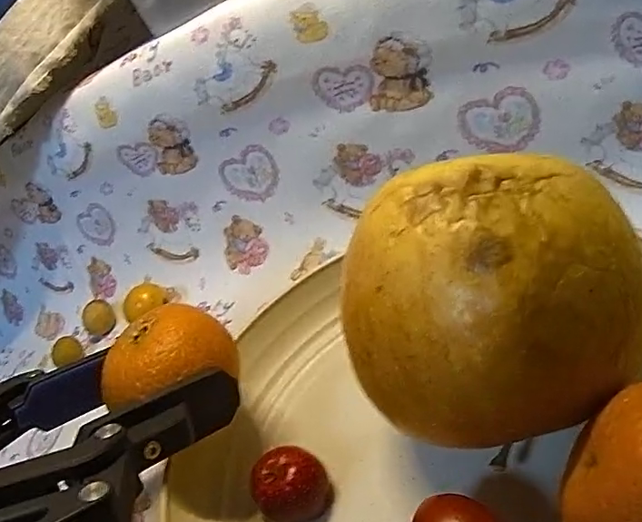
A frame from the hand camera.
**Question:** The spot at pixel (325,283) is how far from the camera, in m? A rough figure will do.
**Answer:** The picture puts the spot at pixel (325,283) at a depth of 0.24 m.

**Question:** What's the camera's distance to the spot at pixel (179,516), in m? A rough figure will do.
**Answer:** Relative to the camera, the spot at pixel (179,516) sits at a depth of 0.17 m.

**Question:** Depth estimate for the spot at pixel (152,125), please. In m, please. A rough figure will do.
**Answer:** From the look of it, the spot at pixel (152,125) is 0.29 m from the camera.

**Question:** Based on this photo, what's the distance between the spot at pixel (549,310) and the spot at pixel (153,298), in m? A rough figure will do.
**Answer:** The spot at pixel (549,310) and the spot at pixel (153,298) sit about 0.25 m from each other.

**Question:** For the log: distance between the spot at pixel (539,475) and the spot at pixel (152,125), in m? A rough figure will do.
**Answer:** The distance separating the spot at pixel (539,475) and the spot at pixel (152,125) is roughly 0.26 m.

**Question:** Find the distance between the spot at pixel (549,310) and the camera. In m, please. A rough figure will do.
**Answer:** Relative to the camera, the spot at pixel (549,310) sits at a depth of 0.11 m.

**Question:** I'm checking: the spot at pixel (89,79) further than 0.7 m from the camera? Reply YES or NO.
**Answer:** NO

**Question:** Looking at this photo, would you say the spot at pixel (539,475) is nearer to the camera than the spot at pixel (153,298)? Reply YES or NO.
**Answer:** YES

